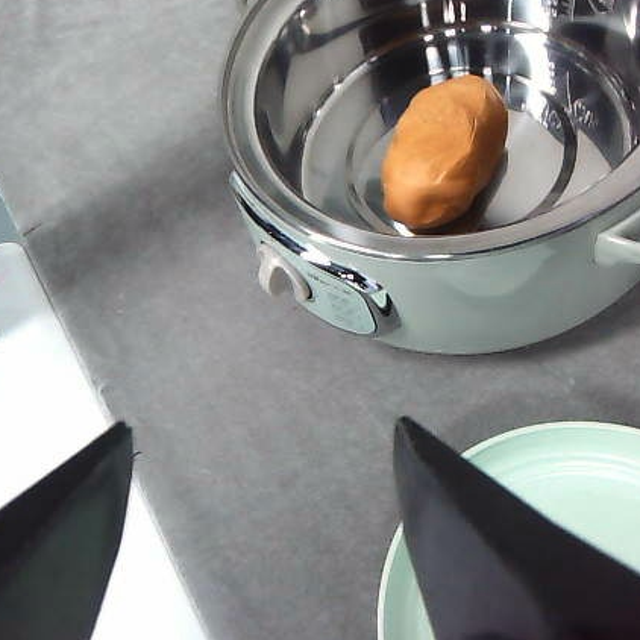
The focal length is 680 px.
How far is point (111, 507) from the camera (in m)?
0.108
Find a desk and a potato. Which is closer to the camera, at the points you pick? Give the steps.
Desk: pixel (158, 282), depth ≈ 50.1 cm
Potato: pixel (445, 147), depth ≈ 35.6 cm
Comparison: 35.6 < 50.1
Answer: potato
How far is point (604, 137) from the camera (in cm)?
39.1
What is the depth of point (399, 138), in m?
0.372
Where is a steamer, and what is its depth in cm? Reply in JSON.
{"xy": [475, 288], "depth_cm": 31.5}
